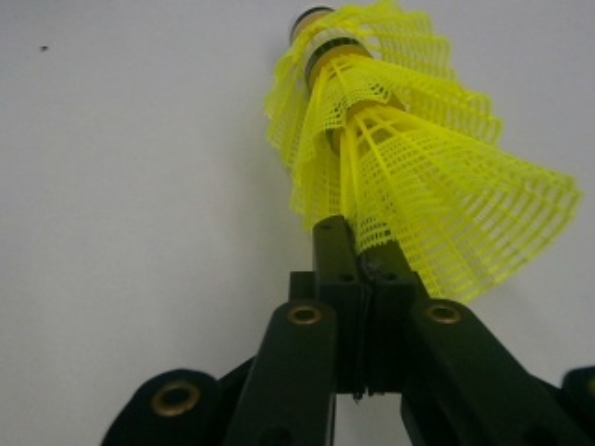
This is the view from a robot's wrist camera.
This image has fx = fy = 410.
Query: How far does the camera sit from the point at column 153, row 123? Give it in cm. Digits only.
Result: 15.6
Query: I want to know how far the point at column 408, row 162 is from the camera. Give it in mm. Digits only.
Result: 97
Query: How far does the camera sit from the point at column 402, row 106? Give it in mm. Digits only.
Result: 116
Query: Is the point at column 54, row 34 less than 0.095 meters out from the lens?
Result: no
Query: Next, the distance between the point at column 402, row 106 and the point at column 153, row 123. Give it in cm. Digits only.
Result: 9.4
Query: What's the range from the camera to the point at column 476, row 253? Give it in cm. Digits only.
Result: 11.8
